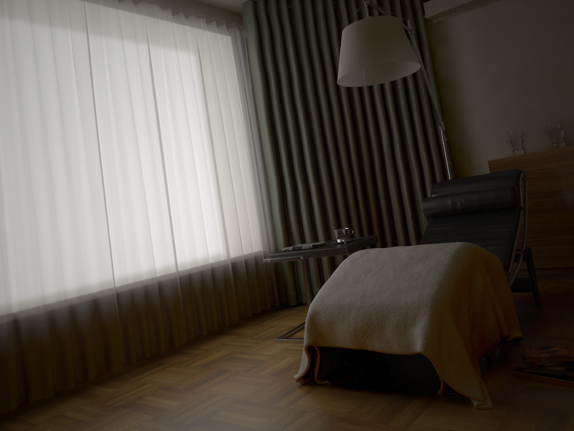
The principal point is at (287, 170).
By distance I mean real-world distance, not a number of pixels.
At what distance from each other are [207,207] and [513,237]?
196cm

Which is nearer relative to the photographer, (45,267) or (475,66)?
(45,267)

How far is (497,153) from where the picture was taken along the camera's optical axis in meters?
4.06

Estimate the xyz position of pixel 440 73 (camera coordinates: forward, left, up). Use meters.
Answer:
(4.33, -1.35, 0.85)

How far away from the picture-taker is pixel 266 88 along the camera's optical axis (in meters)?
3.99

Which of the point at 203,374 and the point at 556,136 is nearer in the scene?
the point at 203,374

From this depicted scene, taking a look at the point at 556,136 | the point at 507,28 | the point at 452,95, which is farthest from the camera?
the point at 452,95

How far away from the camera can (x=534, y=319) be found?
2.62 meters

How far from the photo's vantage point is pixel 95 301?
276cm

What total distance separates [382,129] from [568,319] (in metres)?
2.02

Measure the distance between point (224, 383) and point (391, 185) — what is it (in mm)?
2246

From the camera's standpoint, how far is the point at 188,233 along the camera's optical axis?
3304 mm

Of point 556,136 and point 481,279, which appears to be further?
point 556,136

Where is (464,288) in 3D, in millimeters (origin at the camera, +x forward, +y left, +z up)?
(2001, -717, -476)

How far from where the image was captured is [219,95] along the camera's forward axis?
377cm

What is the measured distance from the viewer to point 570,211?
3362 mm

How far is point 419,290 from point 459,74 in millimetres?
2812

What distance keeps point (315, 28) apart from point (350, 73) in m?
1.46

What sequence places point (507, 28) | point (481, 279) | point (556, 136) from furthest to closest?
point (507, 28) > point (556, 136) > point (481, 279)

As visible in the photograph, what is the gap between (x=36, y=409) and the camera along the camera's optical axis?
7.92ft

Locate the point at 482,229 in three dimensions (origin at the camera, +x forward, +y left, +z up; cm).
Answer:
(293, -116, -34)

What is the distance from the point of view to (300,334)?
3038mm

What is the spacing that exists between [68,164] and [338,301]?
1.65 meters
